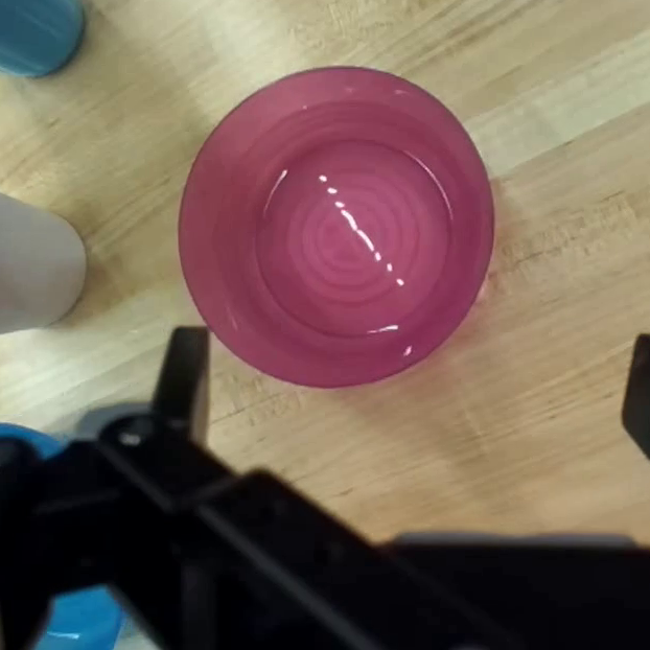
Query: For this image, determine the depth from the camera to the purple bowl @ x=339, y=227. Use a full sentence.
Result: In this image, the depth of the purple bowl @ x=339, y=227 is roughly 32.2 centimetres.
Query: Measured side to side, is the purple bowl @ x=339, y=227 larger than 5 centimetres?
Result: yes
